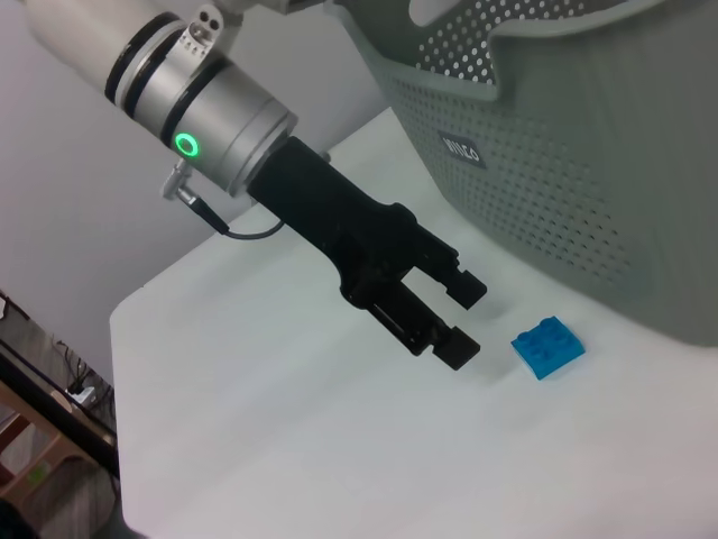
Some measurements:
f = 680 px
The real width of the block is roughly 1.2in.
